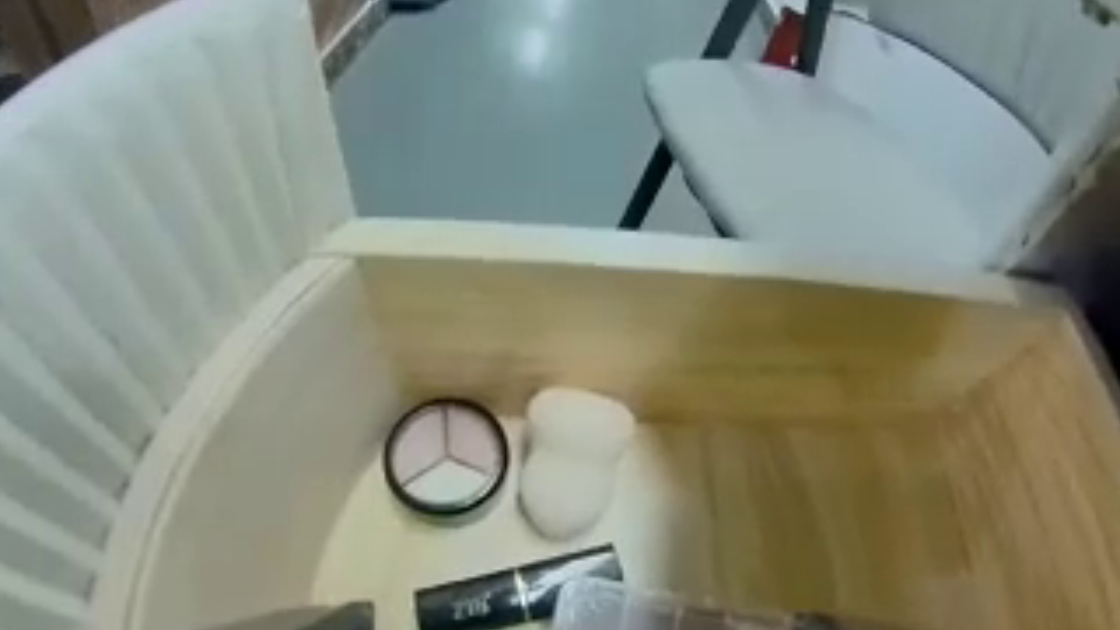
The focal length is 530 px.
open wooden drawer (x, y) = (677, 306)
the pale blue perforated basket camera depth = Not in frame
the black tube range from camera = 182 millimetres
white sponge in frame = True
